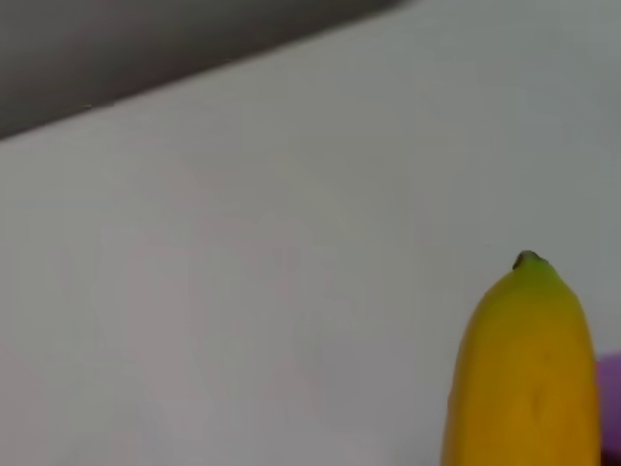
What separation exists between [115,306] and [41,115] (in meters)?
0.165

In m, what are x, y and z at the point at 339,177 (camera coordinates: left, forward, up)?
(-0.017, 0.514, 0.033)

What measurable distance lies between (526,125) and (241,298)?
215 mm

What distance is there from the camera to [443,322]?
1.487 feet

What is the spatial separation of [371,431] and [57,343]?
6.25 inches

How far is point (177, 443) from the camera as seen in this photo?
404mm

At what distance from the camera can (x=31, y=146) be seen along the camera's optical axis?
511mm

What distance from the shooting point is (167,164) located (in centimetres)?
51.1

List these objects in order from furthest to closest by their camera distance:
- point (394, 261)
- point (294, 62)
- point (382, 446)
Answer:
1. point (294, 62)
2. point (394, 261)
3. point (382, 446)

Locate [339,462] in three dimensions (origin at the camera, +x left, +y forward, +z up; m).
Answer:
(-0.013, 0.404, -0.105)

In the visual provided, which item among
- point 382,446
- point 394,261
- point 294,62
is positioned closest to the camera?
point 382,446

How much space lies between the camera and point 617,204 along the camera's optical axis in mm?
502

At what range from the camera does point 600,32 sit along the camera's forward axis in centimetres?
60.1

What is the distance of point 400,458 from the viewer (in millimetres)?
406

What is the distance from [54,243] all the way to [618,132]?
337 millimetres

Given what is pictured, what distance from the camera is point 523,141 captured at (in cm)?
53.3

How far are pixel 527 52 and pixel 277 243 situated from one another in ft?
0.759

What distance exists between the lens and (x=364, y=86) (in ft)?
1.858

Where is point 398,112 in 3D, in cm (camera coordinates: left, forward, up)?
(-5.5, 55.2, 7.6)

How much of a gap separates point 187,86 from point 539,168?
22.1 cm

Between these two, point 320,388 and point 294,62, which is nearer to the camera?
point 320,388

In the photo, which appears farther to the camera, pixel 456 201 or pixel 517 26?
pixel 517 26

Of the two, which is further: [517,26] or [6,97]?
[517,26]
